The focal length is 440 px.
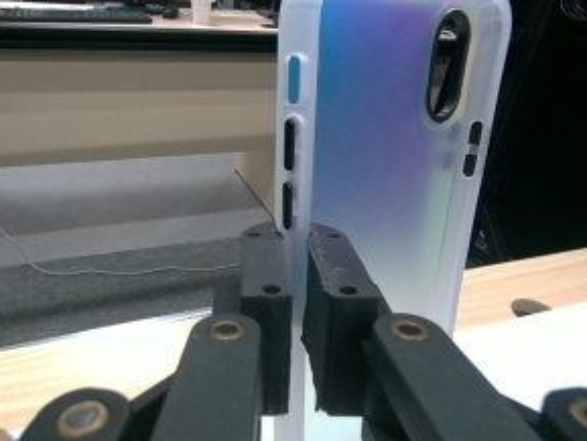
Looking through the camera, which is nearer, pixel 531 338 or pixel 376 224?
pixel 376 224

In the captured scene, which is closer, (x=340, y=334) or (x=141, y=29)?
(x=340, y=334)

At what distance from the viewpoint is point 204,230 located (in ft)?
5.785

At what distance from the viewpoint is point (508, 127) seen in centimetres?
137.5

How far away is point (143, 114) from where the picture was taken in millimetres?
1436

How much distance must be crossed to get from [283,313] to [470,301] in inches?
18.22

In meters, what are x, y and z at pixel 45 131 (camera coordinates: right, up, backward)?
(-0.778, 0.281, -1.320)

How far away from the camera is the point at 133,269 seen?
1.487 metres

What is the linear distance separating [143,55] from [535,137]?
46.90 inches

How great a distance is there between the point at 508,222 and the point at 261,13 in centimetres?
121.3

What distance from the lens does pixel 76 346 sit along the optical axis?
37.0 cm

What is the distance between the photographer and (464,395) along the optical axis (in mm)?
58

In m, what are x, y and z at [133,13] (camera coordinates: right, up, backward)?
(-0.543, 0.700, -1.454)

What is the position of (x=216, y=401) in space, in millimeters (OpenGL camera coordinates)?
(-10, -23, -56)

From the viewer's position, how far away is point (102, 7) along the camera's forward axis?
1484 mm

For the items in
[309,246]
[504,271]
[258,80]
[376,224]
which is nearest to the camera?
[309,246]

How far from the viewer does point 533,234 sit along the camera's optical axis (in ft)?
4.635

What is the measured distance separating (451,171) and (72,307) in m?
1.356

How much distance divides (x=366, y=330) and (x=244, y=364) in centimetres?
2.7

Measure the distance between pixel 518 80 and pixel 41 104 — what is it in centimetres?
140.4

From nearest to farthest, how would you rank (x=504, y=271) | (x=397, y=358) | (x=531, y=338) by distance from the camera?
(x=397, y=358)
(x=531, y=338)
(x=504, y=271)

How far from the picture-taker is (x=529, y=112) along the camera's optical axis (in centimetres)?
134.9

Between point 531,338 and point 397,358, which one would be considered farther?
point 531,338
